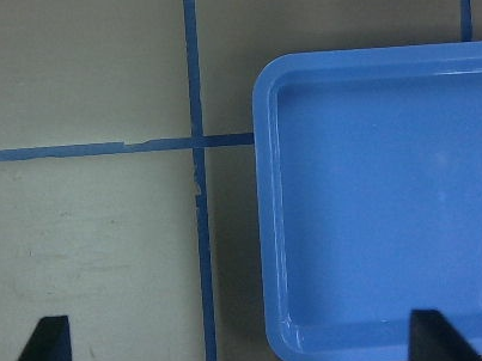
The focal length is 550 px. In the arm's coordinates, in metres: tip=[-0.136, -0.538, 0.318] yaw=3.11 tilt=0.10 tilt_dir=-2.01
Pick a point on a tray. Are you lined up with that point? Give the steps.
Tray: at (413, 165)
Going straight down, the gripper lands at: (194, 186)
Gap right in the picture: about 0.193 m
Gap up in the picture: about 0.013 m
Picture right, in the arm's axes = (cos(yaw), sin(yaw)) = (cos(3.11), sin(3.11)) = (-1.000, 0.032)
Picture up, in the arm's axes = (-sin(yaw), cos(yaw)) = (-0.032, -1.000)
Move = gap right * picture right + gap up * picture up = 0.193 * (-1.000, 0.032) + 0.013 * (-0.032, -1.000) = (-0.193, -0.007) m
Goal = tip + move = (-0.136, -0.538) + (-0.193, -0.007) = (-0.329, -0.545) m
Distance to move = sqrt((-0.193)^2 + (-0.007)^2) = 0.193 m
Lined up (within 0.02 m)? 0.193 >= 0.02, so no
